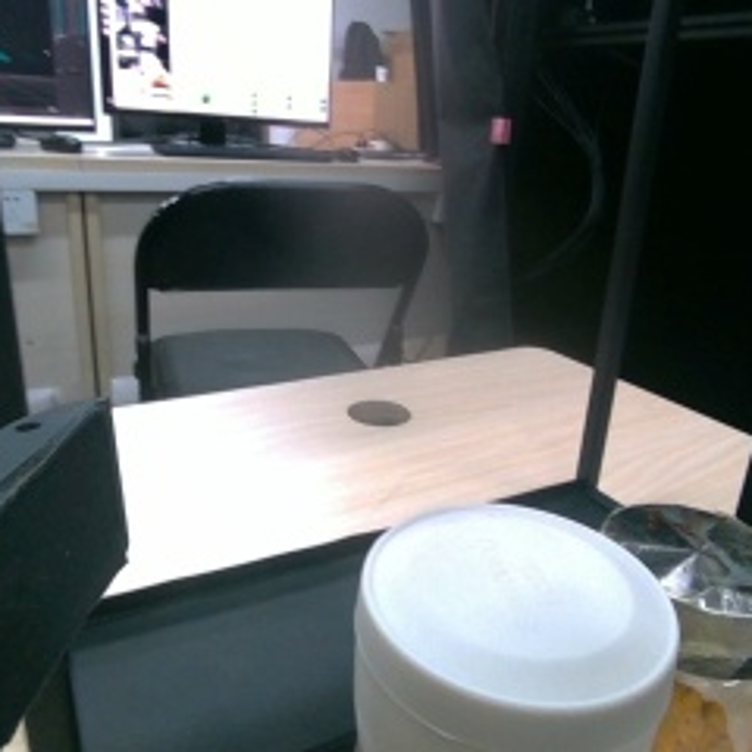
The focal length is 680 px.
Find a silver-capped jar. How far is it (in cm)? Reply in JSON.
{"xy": [731, 587], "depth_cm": 19.4}
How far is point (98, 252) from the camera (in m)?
1.485
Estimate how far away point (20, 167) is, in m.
1.370
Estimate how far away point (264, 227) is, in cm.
101.1
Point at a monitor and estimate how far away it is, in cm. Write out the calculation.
Position in the image: (220, 64)
Endpoints: (101, 72), (330, 72)
Span in the image = 330 - 101 = 229 px
Real span ~ 60.3 cm
Distance = focal length * real span / span in the image = 680 * 60.3 / 229 = 179.1 cm
